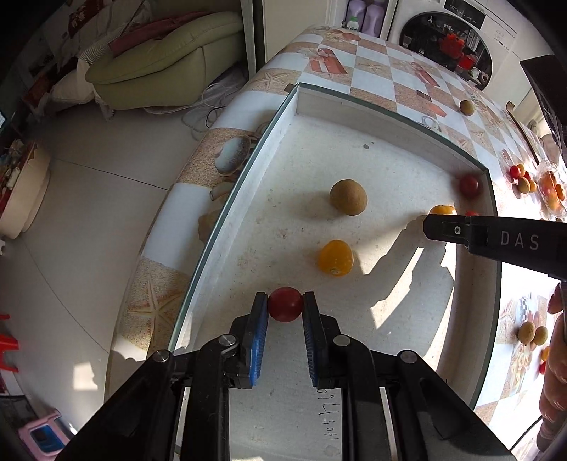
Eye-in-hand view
Depth estimate for the spot at pixel column 161, row 297, please.
A: 8 cm
B: 13 cm
C: 3 cm
D: 5 cm
B
Distance of the spot at pixel column 255, row 424 from the lens?
A: 5 cm
B: 11 cm
B
Which one is closer up, the spot at pixel column 350, row 146 or the spot at pixel column 291, row 391?
A: the spot at pixel column 350, row 146
B: the spot at pixel column 291, row 391
B
which one closer to camera, the spot at pixel column 263, row 402 or the spot at pixel column 319, row 151?
A: the spot at pixel column 263, row 402
B: the spot at pixel column 319, row 151
A
What's the camera's distance to the spot at pixel column 280, row 338?
A: 13 cm
B: 6 cm
C: 3 cm
D: 27 cm
A
What's the straight distance from the spot at pixel column 291, row 391 over to the spot at pixel column 280, row 338?
A: 7 cm
B: 4 cm
B
Length of the straight line joining the spot at pixel column 161, row 297 and the spot at pixel column 255, row 424?
A: 5 cm
B: 23 cm
C: 49 cm
D: 11 cm
D
